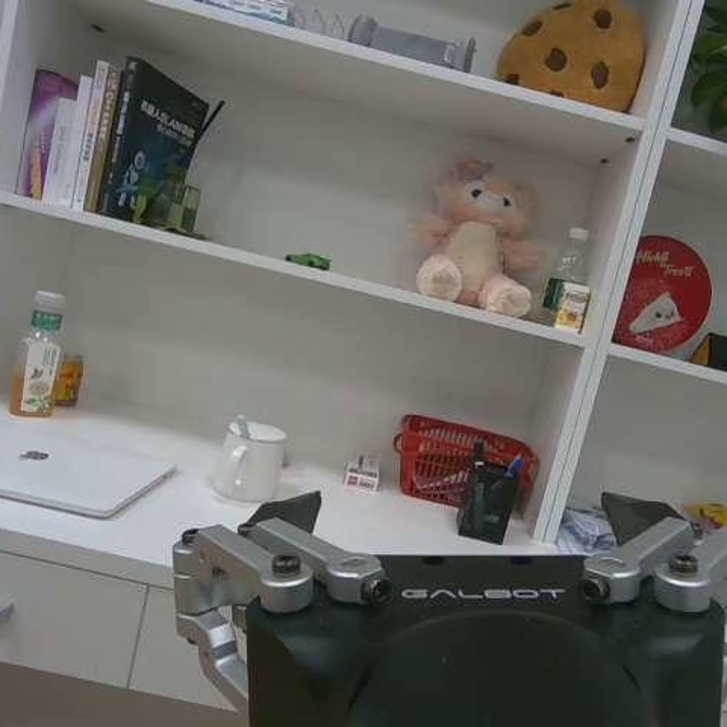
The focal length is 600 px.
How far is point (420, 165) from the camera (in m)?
1.141
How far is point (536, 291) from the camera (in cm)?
111.0
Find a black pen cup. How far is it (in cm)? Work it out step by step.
Pixel: (488, 503)
Edges: (465, 496), (511, 511)
Apparent span = √((511 - 465)² + (511 - 496)²) = 48 px
Real span ≈ 7.5 cm
Distance from the camera = focal length · real span / apparent span = 600 · 7.5 / 48 = 93.8 cm
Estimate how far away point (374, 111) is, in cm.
112.5
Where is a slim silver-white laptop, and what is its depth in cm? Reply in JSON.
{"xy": [55, 468], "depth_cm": 76.1}
